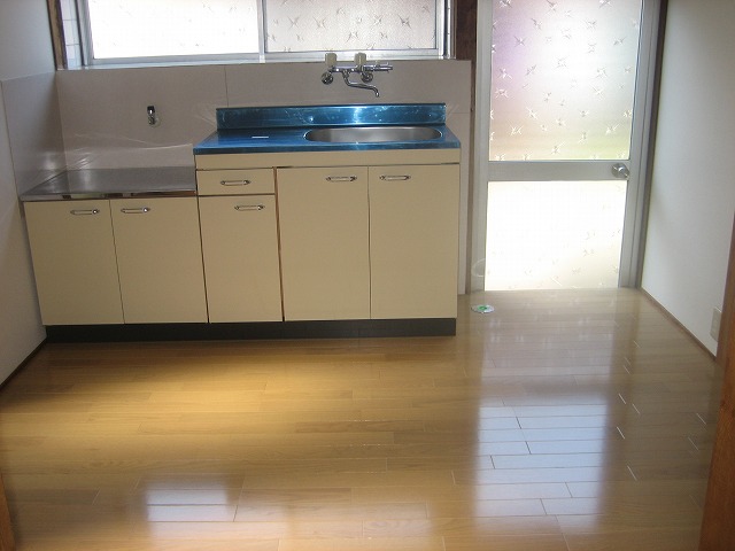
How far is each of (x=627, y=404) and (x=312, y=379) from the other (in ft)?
4.21

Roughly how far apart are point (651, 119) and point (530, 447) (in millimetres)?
2097

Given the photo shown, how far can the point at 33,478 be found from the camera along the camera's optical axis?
2701 mm

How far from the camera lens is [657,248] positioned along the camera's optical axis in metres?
4.13

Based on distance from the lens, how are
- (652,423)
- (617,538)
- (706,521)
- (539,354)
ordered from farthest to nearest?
(539,354)
(652,423)
(617,538)
(706,521)

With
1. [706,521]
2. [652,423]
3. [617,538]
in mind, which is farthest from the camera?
[652,423]

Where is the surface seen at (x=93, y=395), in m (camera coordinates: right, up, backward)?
(-1.14, -0.50, -3.28)

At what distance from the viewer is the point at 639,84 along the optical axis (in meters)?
4.03

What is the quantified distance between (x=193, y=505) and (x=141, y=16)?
258 centimetres

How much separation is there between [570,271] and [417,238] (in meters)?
1.17

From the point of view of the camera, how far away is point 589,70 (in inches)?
158

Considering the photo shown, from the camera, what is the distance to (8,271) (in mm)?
3424

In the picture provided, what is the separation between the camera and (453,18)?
388 cm

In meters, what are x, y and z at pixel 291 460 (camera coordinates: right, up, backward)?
(-0.27, -0.65, -2.76)

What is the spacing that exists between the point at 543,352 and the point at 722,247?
0.89m

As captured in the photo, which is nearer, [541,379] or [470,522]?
[470,522]

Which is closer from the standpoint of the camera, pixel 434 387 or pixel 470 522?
pixel 470 522

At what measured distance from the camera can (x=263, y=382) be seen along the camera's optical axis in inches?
132

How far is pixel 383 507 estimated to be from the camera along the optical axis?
249 centimetres

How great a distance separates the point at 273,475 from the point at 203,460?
0.28m

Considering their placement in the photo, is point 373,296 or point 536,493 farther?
point 373,296

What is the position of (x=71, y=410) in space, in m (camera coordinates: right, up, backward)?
(-1.18, -0.54, -3.16)

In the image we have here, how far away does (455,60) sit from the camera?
3.90 metres
